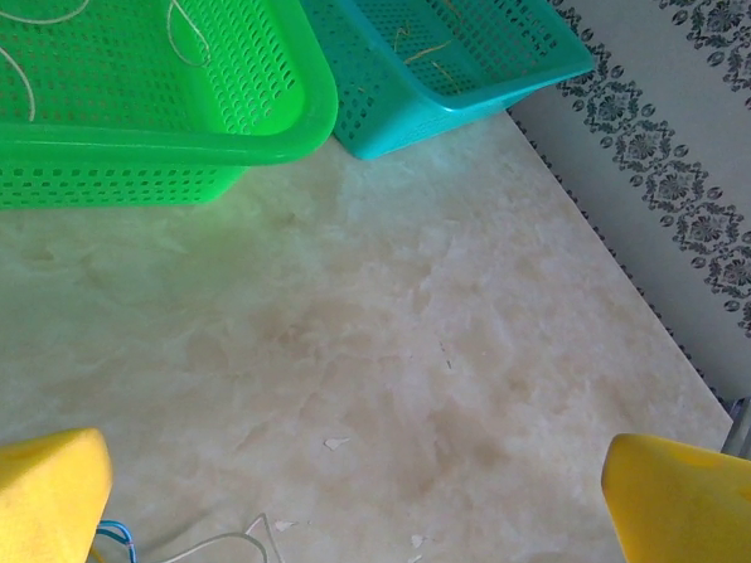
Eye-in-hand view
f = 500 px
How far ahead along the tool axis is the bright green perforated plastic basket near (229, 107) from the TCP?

About 279 millimeters

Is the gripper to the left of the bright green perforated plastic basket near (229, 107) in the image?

No

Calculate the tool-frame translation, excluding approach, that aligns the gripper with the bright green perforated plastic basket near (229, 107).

85 millimeters left and 28 millimeters up

